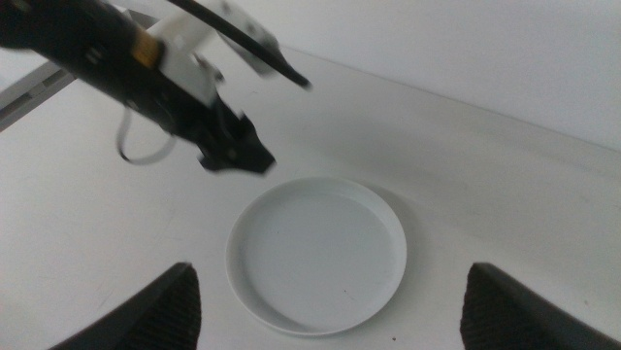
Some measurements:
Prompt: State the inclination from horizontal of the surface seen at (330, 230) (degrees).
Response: about 1°

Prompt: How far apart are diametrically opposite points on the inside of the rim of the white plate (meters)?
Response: about 0.18m

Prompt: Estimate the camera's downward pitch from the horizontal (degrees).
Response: about 50°

